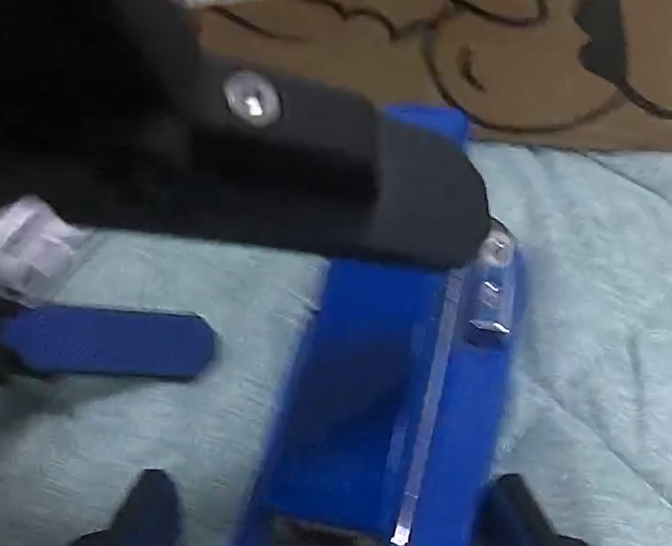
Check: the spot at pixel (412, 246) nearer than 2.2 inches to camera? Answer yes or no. no
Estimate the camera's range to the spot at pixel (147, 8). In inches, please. Its depth is about 1.7 inches.
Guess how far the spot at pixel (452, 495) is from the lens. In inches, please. 4.3 inches, roughly.
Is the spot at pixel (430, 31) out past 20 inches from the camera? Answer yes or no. no
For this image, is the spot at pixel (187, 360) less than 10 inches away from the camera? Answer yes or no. yes
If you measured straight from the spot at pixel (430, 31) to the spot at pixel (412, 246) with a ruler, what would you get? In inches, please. About 6.2 inches, straight-line.
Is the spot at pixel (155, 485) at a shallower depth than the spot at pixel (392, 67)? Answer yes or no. yes
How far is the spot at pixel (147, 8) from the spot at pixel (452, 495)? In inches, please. Close to 4.0 inches.
